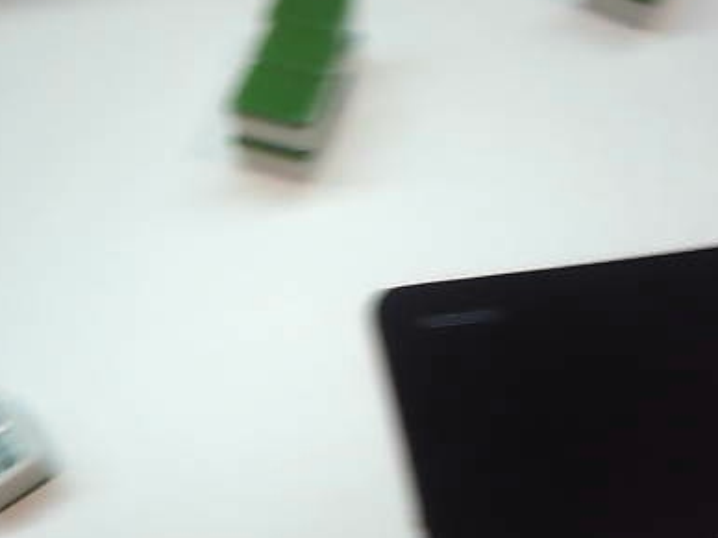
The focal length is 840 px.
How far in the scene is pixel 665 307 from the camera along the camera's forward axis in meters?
0.405

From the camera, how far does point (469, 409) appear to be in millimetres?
377

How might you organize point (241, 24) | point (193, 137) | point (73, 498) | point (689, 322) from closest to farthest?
1. point (73, 498)
2. point (689, 322)
3. point (193, 137)
4. point (241, 24)

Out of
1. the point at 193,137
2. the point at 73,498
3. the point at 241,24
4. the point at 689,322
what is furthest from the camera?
the point at 241,24

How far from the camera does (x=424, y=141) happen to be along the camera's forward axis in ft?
1.540

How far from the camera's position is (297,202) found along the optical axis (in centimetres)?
44.7

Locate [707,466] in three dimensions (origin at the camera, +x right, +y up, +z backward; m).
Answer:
(0.145, -0.083, -0.362)

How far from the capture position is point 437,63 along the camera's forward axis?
50.2 cm

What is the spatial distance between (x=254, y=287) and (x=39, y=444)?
4.98 inches

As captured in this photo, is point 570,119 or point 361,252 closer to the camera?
point 361,252

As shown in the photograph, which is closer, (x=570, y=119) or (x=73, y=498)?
(x=73, y=498)

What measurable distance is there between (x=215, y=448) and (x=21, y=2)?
1.123 ft

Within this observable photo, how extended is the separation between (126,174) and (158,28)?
0.383 ft

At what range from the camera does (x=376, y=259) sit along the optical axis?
0.426 m

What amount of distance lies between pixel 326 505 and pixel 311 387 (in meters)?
0.057

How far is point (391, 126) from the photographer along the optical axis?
47.6 cm

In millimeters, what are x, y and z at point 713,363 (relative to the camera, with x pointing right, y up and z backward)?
(158, -43, -389)

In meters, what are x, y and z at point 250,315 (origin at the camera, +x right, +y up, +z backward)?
(-0.053, -0.023, -0.408)

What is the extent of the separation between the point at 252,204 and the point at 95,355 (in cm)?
11.6

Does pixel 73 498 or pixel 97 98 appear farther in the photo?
pixel 97 98

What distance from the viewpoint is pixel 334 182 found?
454 millimetres

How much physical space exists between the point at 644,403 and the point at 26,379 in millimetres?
284

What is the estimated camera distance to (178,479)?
0.361m
